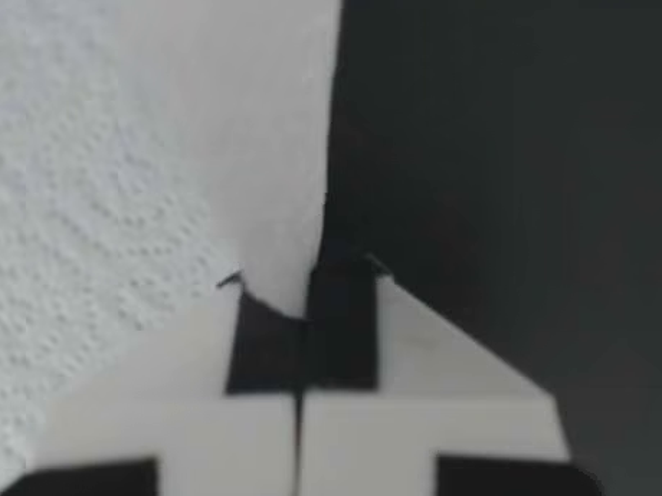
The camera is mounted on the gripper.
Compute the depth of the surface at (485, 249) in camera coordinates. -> Looks like 18.5cm.
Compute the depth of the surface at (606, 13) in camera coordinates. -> It's 18.2cm away.
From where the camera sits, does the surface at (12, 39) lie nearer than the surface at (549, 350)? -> yes
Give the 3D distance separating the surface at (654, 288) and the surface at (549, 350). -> Around 2.5cm, point to point.
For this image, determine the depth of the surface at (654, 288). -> Roughly 19.1cm.
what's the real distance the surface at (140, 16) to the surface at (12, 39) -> Just about 2.3cm.
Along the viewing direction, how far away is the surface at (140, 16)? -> Roughly 16.8cm.
